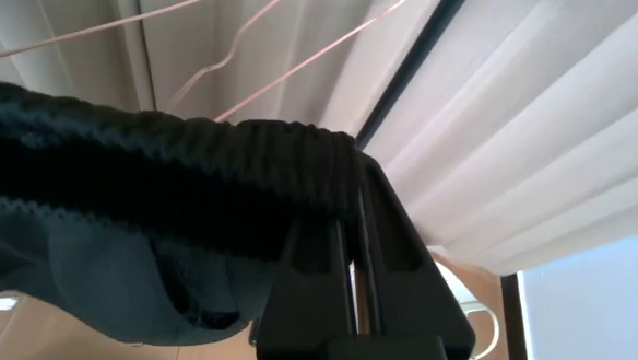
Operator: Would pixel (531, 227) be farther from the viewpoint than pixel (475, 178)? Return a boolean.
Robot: True
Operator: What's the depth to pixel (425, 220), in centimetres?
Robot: About 124.7 centimetres
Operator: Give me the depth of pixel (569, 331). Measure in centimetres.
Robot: About 118.1 centimetres
